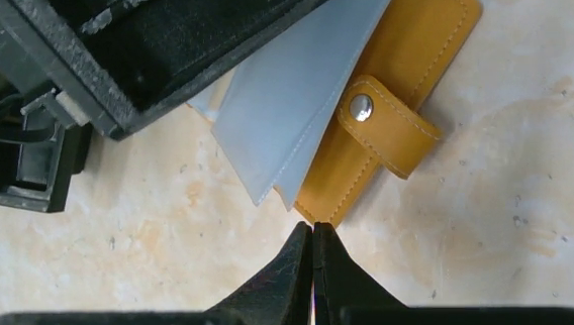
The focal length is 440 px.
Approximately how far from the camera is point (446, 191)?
15.6 centimetres

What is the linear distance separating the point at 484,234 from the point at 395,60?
0.070 m

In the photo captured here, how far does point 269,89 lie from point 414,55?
6.0 centimetres

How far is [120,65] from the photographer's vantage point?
0.105 metres

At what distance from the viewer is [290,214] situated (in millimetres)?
200

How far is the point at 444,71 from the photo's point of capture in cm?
14.9

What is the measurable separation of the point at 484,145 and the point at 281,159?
0.077 metres

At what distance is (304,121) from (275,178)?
28mm

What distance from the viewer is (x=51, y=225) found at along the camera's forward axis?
330 mm

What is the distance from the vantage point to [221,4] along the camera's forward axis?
10.9 cm

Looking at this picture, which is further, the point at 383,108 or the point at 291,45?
the point at 291,45

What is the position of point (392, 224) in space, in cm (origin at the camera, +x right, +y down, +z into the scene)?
(4.2, 2.5, 17.0)

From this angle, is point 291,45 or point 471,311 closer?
point 471,311

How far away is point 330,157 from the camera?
175 millimetres

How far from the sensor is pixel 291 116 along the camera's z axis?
0.171 m

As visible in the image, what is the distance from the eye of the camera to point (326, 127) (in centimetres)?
16.1

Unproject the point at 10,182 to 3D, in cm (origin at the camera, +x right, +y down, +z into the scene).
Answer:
(-15.5, 1.1, 26.1)

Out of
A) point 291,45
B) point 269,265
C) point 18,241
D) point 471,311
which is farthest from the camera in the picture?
point 18,241

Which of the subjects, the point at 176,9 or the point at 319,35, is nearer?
the point at 176,9

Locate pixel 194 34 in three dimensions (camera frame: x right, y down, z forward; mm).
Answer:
(-22, -31, 110)

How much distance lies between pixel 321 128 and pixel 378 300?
0.089 m

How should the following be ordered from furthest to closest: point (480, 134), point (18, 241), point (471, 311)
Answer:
point (18, 241) > point (480, 134) > point (471, 311)

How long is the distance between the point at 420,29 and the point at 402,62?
1.3cm
